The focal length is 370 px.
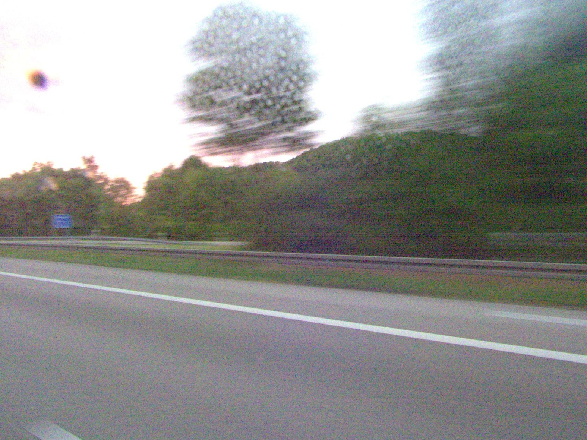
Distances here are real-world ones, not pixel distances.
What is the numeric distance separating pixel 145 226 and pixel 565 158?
49892 millimetres

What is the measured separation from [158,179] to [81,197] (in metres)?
13.4

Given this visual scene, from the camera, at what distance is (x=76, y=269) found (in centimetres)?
1435

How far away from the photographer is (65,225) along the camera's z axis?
174 feet

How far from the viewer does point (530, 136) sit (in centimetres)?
1057

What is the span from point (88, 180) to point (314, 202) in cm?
5570

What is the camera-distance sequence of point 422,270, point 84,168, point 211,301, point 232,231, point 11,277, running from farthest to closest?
point 84,168, point 232,231, point 11,277, point 422,270, point 211,301

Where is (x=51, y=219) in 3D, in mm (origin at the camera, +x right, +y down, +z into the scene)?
(-36315, -34, 57500)

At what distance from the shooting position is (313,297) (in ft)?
26.4

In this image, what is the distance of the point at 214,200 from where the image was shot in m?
51.7

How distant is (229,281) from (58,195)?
55.9 metres

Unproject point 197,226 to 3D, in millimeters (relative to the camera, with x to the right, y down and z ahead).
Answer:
(-13376, 893, 52230)

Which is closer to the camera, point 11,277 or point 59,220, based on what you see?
point 11,277

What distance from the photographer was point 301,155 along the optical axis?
19.9m

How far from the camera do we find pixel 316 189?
15.5 metres

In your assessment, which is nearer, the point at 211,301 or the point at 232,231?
the point at 211,301

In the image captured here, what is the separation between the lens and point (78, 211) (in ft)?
190

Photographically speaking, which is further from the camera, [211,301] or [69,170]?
[69,170]

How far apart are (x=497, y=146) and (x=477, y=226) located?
279cm

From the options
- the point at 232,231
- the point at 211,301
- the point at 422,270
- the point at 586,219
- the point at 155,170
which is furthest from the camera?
the point at 155,170

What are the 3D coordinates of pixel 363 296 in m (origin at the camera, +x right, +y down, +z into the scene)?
(1.56, 1.63, 7.99)

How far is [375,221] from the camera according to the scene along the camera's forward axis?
45.0 feet

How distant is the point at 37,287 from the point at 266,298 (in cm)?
634
